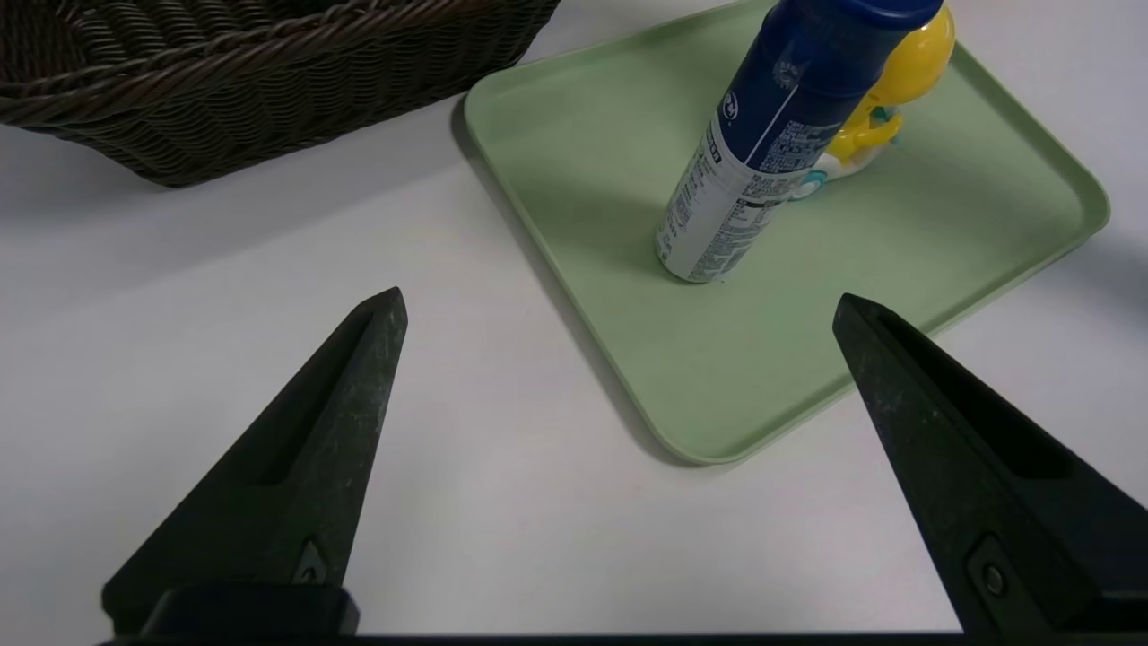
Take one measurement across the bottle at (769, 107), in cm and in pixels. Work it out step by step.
Real size ≈ 4.4 cm
Endpoints: (733, 78), (822, 149)
Apparent size = √((822 − 733)² + (149 − 78)²) = 114 px
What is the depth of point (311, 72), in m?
0.267
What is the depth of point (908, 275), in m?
0.354
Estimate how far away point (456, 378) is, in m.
0.289
